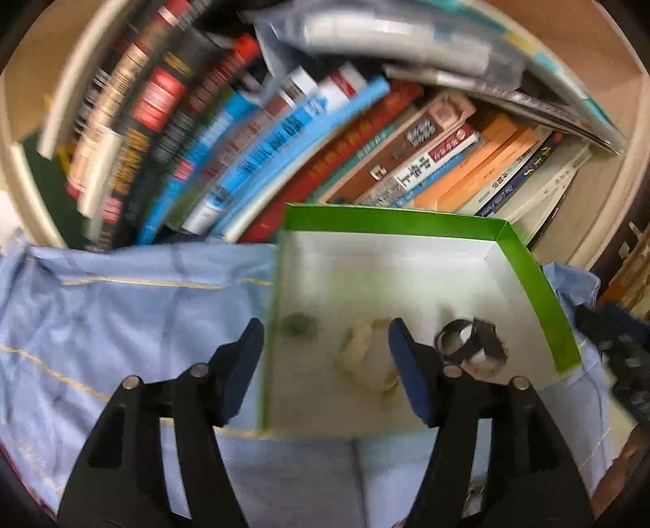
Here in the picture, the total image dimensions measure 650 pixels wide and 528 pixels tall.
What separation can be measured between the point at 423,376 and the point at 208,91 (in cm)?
21.0

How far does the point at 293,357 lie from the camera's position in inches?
7.93

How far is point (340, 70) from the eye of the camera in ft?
0.536

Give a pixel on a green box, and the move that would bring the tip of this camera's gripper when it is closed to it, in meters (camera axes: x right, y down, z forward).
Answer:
[529, 276], offset (0.234, -0.014, 0.085)

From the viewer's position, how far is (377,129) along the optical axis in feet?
0.632

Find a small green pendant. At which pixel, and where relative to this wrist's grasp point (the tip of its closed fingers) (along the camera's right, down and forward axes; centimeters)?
(300, 324), offset (-2.3, 2.7, 9.7)

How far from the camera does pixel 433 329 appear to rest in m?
0.234

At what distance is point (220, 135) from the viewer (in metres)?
0.168

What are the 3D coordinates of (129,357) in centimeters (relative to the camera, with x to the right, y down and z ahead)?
(-20.0, 10.1, 18.2)

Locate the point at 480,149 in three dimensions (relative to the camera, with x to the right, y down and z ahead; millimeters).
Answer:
(168, -118, 213)

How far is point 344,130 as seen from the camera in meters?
0.192

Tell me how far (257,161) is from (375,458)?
0.909ft

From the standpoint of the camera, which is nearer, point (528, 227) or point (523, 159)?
point (523, 159)

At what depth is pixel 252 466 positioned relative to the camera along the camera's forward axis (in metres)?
0.135

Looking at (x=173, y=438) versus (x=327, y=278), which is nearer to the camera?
(x=173, y=438)

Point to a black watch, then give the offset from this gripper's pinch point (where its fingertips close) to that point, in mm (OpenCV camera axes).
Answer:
(471,346), offset (111, 32, 27)

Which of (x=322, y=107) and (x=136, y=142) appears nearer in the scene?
(x=136, y=142)

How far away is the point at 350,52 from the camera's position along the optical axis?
12.9cm

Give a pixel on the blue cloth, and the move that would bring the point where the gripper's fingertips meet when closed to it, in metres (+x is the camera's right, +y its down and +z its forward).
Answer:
(122, 316), offset (-0.233, 0.032, 0.081)

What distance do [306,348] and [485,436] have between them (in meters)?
0.192

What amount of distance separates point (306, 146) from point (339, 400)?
0.212 meters
